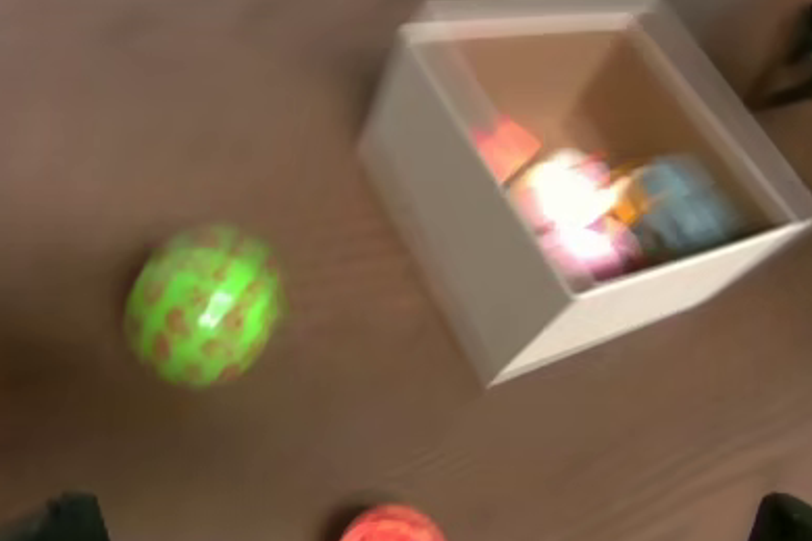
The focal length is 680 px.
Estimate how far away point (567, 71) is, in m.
0.483
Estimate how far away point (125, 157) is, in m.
0.394
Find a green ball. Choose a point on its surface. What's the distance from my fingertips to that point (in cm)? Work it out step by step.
Where the fingertips would meet: pixel (408, 529), depth ≈ 9.5 cm
Green ball: pixel (205, 300), depth ≈ 29.2 cm
Forward = object depth - fingertip depth = 29.2 - 9.5 = 19.7 cm
Right of the fingertips ≈ -9.0 cm
Down from the fingertips ≈ -2.9 cm
Straight-line distance = √(forward² + right² + down²) = √(19.7² + (-9.0)² + (-2.9)²) = 21.9 cm
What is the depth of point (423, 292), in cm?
41.1
